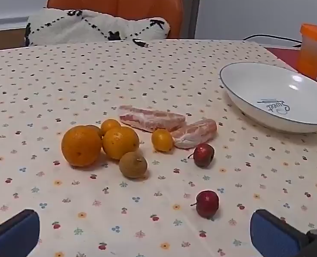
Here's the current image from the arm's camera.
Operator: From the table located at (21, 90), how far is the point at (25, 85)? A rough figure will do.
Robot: The distance of the table located at (21, 90) from the point at (25, 85) is about 0.02 m.
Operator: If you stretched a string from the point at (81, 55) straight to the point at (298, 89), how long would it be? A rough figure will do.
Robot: The point at (81, 55) and the point at (298, 89) are 0.41 m apart.
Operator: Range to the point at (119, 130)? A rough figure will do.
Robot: In camera coordinates, the point at (119, 130) has a depth of 0.34 m.
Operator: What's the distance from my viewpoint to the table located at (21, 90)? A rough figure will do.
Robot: The distance from the camera to the table located at (21, 90) is 0.46 m.
